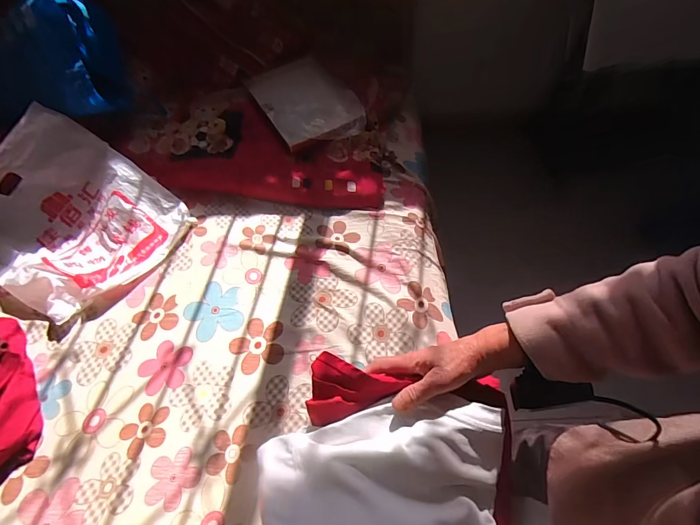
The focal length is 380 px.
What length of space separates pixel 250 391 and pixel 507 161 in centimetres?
165.9

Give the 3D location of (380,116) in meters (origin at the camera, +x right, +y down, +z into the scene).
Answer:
(0.088, -0.426, 1.101)

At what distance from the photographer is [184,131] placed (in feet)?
3.334

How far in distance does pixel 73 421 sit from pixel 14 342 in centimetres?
22.7

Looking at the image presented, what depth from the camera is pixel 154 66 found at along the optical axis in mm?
1080

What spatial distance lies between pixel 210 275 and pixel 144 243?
0.200 meters

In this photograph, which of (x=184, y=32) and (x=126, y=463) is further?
(x=184, y=32)

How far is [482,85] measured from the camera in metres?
1.502

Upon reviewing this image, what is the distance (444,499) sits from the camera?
0.365 m

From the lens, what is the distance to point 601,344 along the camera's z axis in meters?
0.341

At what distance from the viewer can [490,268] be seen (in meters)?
2.030

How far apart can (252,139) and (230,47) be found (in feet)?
1.209

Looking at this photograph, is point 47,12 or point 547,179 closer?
point 47,12

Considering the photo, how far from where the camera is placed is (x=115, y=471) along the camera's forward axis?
0.665 m

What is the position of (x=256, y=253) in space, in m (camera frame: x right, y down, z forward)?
(-0.225, -0.021, 0.908)

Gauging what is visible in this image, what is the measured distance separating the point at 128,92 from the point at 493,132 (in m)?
1.457

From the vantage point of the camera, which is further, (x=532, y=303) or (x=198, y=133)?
(x=198, y=133)

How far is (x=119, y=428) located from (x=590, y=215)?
83.34 inches

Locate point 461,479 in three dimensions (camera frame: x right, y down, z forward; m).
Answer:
(0.110, 0.213, 0.369)

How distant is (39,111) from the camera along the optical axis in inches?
35.30

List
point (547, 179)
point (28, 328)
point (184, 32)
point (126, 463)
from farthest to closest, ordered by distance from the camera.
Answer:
point (547, 179) → point (184, 32) → point (28, 328) → point (126, 463)

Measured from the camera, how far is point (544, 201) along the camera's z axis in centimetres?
194.2

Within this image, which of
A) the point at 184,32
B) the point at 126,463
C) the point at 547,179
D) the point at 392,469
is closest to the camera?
the point at 392,469
